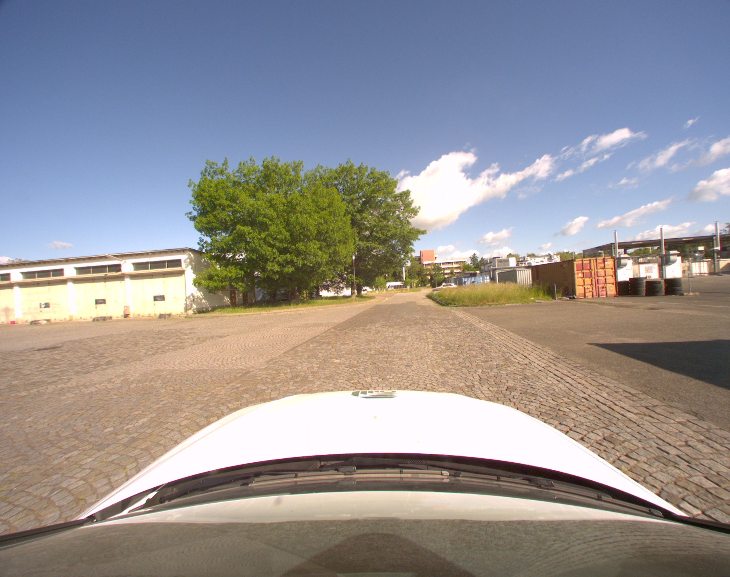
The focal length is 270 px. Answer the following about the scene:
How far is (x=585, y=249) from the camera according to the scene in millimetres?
57617

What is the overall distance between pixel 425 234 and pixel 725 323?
1075 inches

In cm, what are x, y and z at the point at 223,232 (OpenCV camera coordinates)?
(-1334, -487, 2483)

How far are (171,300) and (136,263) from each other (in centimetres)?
473

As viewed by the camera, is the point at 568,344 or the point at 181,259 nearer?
the point at 568,344

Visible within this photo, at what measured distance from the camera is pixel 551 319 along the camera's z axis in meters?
9.84

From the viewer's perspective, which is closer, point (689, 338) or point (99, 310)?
point (689, 338)

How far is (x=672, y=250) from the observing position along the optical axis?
47605mm

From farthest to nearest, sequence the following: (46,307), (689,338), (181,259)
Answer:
(46,307)
(181,259)
(689,338)

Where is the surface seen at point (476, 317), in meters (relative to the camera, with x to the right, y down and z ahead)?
(4.81, 1.34, 12.36)

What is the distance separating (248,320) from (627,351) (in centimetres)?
1737

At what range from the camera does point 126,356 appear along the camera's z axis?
7.77 metres

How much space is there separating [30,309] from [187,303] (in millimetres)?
16851

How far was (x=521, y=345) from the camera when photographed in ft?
21.3

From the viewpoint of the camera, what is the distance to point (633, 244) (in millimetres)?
52688

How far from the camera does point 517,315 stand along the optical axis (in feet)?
37.9

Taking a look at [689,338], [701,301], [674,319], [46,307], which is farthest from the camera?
[46,307]

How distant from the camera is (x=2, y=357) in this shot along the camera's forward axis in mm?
8759

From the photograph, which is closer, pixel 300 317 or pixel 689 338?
pixel 689 338

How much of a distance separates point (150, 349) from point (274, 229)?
41.8ft

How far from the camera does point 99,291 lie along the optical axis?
24690 millimetres

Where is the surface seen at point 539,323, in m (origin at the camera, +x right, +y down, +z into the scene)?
(5.63, 1.21, 9.06)

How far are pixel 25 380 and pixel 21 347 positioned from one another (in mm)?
8518
